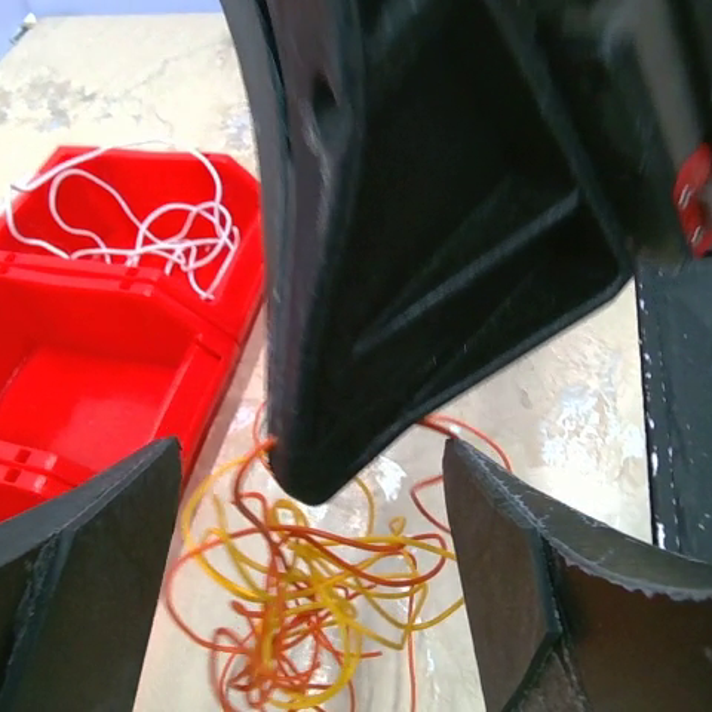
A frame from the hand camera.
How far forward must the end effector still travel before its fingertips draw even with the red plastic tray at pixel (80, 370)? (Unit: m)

0.185 meters

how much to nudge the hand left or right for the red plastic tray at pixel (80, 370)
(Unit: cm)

17.3 centimeters to the left

